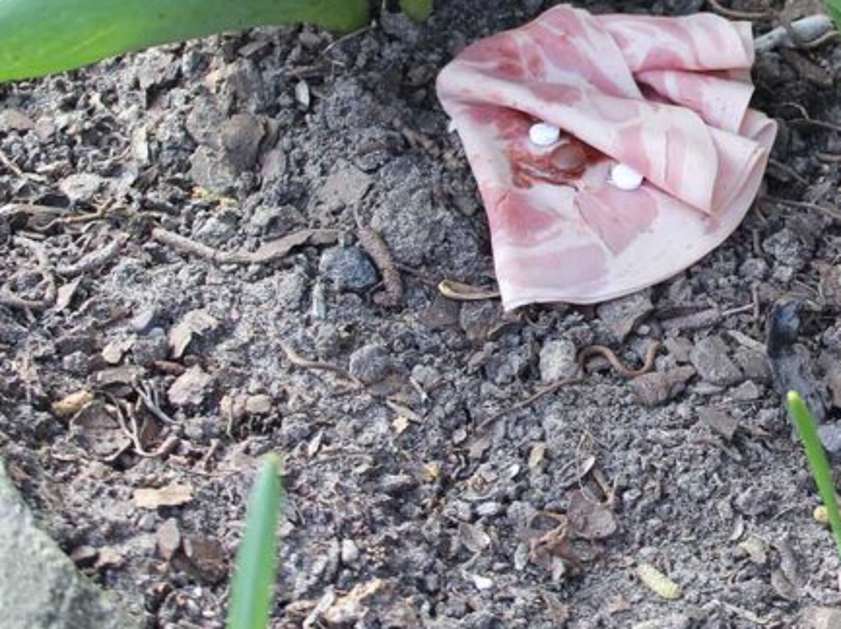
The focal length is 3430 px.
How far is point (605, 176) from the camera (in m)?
0.960
